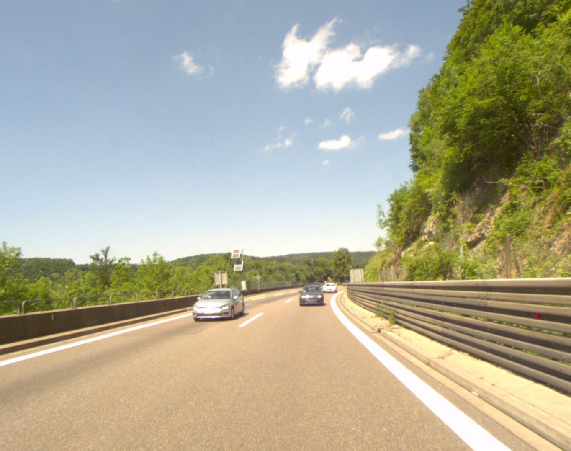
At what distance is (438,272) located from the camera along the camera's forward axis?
35.7 feet

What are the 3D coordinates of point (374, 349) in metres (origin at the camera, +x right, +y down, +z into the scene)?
(2.27, 3.15, 9.27)

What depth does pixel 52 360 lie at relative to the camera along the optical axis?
8.87 metres

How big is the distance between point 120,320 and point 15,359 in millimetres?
7047

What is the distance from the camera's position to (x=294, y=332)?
12407mm

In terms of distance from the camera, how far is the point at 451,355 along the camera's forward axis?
7.30 metres

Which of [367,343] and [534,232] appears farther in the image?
[534,232]

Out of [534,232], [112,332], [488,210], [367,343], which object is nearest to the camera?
[367,343]

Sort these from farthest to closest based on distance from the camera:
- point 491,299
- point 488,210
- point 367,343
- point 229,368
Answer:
point 488,210 > point 367,343 > point 229,368 > point 491,299

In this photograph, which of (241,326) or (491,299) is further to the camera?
(241,326)

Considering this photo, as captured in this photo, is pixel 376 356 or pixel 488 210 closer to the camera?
pixel 376 356

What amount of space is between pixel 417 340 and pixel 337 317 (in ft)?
27.0

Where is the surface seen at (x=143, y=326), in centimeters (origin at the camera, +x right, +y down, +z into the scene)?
(-593, 428, 1564)

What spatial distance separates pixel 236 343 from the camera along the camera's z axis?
34.9ft

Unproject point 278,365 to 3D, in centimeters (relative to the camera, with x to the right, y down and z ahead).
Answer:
(-13, 287, 742)

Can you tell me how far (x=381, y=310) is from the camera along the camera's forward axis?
14.6m

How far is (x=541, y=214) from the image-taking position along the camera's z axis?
46.1ft

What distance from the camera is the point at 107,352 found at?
981 cm

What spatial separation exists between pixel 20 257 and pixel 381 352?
2913 centimetres

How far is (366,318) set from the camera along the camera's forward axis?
15424 mm

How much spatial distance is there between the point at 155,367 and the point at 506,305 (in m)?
6.64

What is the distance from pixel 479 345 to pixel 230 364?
4.81 m

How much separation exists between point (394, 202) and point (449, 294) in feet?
148
